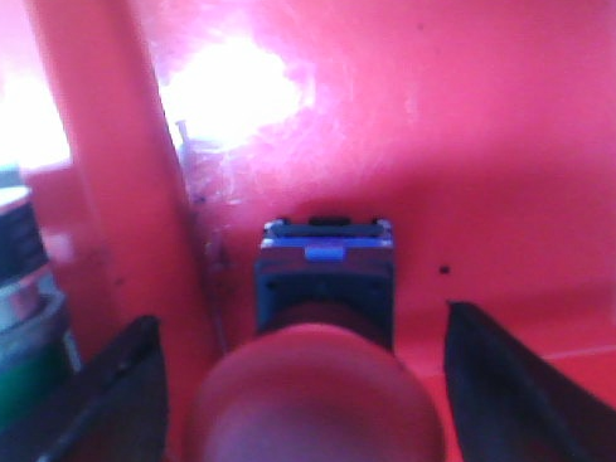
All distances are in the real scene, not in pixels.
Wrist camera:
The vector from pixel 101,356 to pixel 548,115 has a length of 116 millimeters.
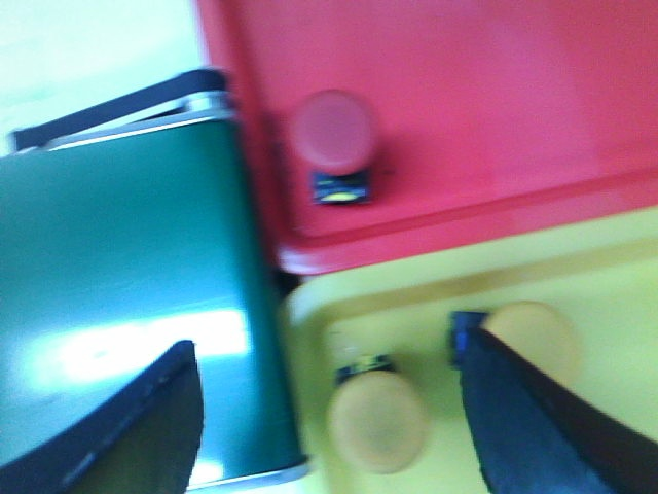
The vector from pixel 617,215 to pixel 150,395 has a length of 246 millimeters.
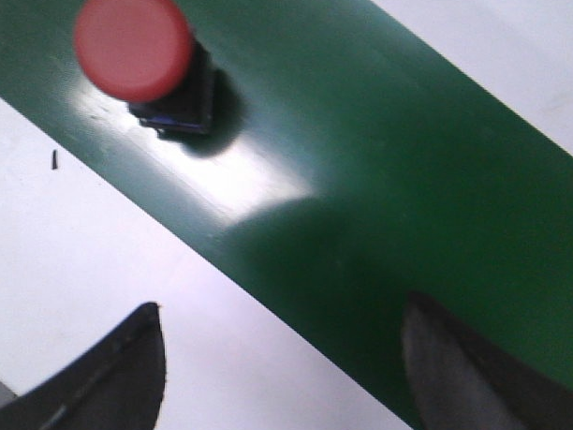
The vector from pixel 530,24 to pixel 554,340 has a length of 190 millimeters.
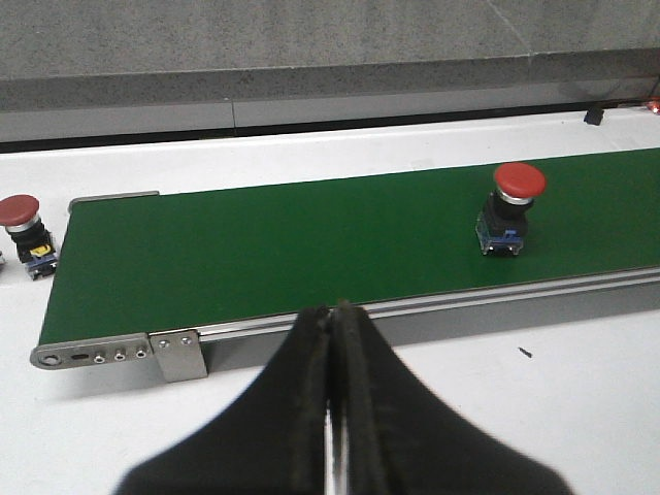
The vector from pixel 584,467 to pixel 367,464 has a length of 412 millimeters.
